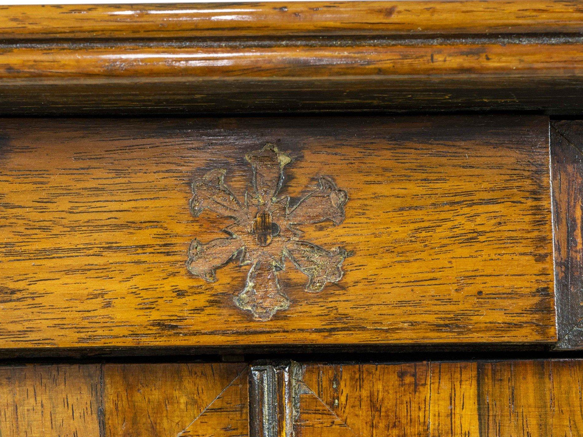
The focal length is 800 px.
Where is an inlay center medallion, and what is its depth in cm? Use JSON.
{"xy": [267, 231], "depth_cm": 28.0}
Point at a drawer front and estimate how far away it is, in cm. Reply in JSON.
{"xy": [257, 232], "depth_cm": 28.0}
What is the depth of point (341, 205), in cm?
28.0
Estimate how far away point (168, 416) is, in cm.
29.8
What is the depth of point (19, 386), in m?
0.298
